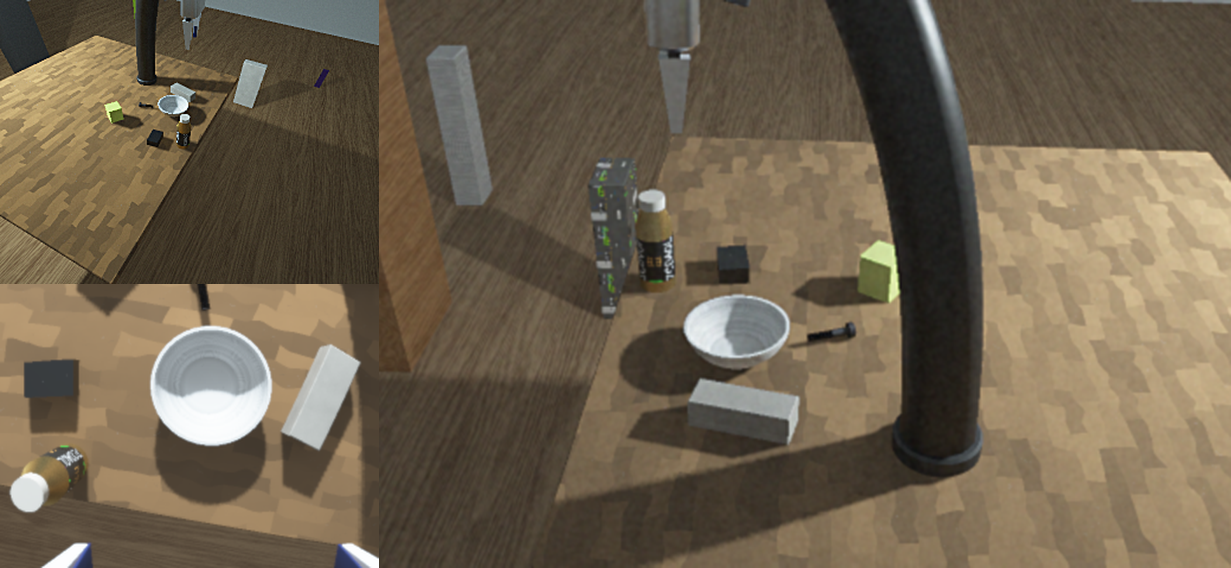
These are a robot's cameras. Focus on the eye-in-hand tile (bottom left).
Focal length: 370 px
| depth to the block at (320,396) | 0.36 m |
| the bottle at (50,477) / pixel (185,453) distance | 0.15 m |
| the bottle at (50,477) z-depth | 0.30 m |
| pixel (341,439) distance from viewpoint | 0.40 m |
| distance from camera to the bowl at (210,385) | 0.39 m |
